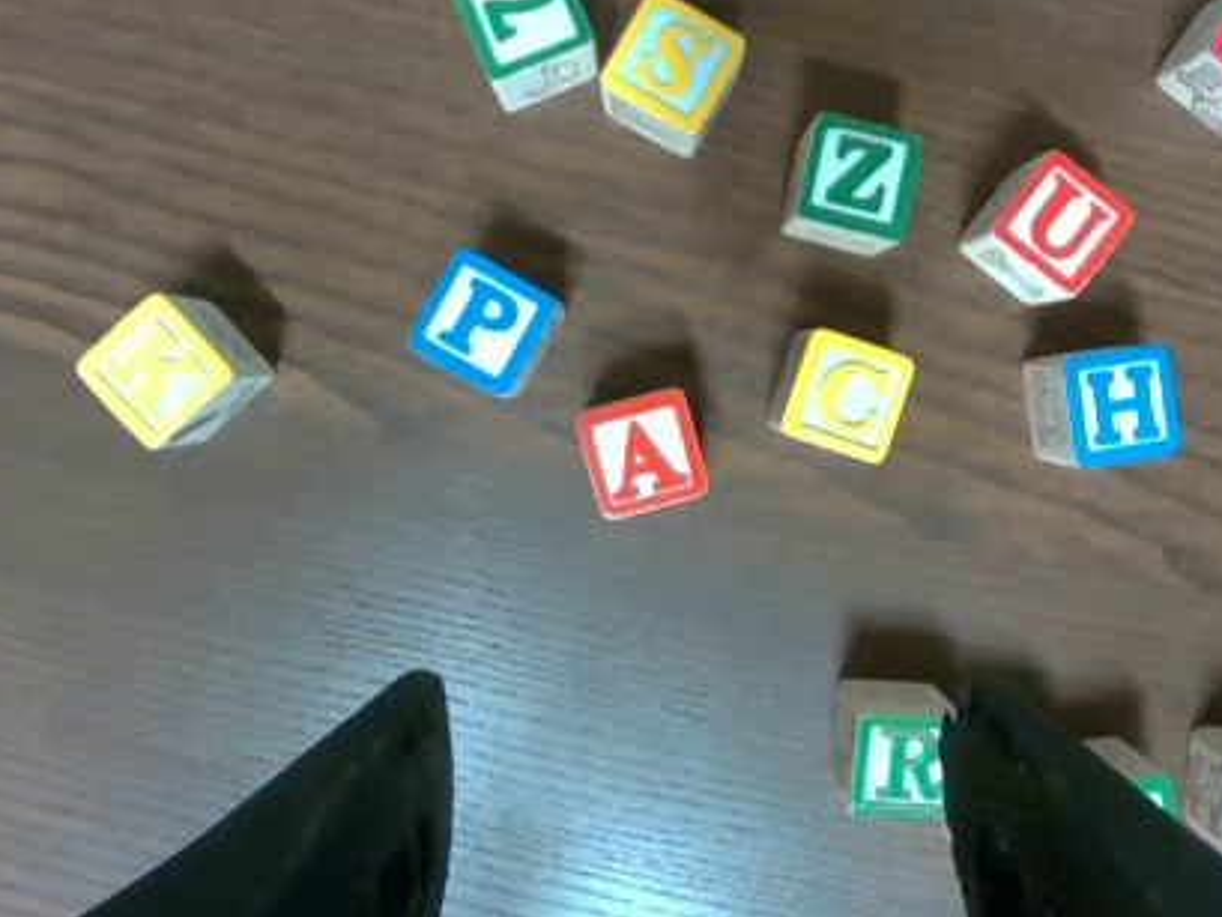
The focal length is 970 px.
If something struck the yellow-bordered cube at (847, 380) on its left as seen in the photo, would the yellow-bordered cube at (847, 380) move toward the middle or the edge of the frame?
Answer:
the edge
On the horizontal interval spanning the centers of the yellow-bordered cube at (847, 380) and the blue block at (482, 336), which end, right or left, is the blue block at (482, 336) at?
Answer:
left
